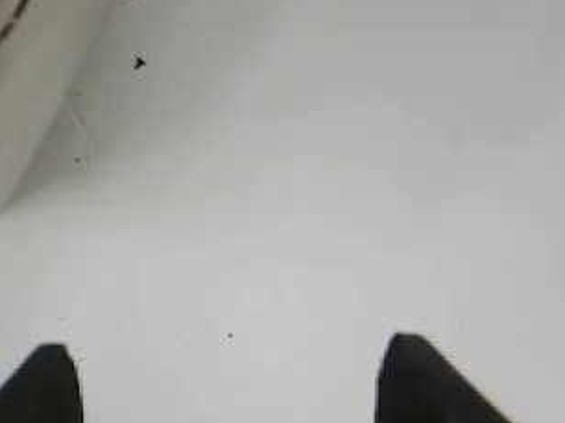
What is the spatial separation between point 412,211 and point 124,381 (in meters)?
0.111

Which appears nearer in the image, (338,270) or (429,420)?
(429,420)

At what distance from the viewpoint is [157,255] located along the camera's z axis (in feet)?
0.920

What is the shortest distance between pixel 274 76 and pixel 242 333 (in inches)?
3.19

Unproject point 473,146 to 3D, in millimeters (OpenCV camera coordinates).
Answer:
(52, -18, 252)

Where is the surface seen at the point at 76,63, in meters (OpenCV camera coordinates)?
(-0.059, -0.043, 0.259)

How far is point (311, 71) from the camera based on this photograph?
25.5 centimetres

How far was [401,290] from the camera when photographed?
26.8 centimetres

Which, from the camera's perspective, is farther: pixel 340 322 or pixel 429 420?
pixel 340 322

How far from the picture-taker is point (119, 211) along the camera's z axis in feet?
0.915

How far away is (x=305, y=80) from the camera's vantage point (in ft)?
0.839

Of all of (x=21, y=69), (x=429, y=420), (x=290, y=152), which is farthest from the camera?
(x=290, y=152)

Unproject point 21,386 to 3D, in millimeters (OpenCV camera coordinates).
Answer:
(-30, 20, 102)

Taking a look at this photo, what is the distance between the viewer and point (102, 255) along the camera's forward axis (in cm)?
28.4

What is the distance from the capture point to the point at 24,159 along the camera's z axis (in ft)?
0.832

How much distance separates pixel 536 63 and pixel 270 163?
0.254 feet

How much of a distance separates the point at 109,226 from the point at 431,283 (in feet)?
0.327

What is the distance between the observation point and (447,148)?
0.253 m

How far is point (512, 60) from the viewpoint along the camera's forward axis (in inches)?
9.58

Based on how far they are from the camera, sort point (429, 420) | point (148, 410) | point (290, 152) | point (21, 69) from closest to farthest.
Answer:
point (429, 420) → point (21, 69) → point (290, 152) → point (148, 410)

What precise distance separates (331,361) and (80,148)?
0.101 meters

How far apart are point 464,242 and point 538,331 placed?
3.3cm
